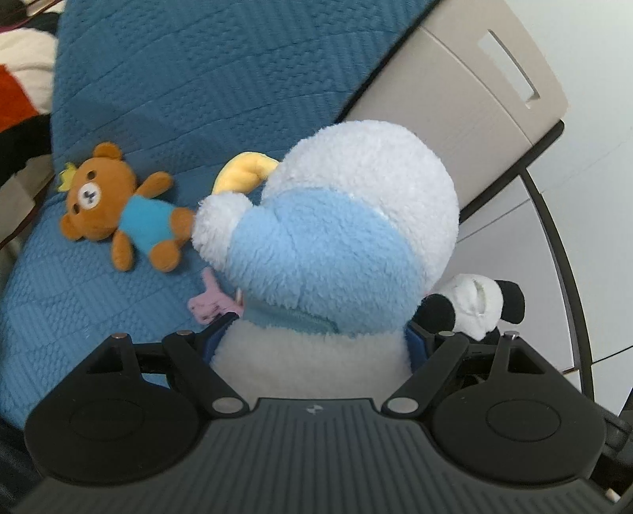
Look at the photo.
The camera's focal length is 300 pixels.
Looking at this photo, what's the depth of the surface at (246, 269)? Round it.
0.10 metres
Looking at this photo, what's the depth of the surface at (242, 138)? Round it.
0.32 metres
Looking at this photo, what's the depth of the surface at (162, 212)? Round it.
0.36 metres
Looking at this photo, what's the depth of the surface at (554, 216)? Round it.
0.42 metres
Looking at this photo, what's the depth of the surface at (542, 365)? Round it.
0.07 metres
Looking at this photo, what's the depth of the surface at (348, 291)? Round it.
0.10 metres
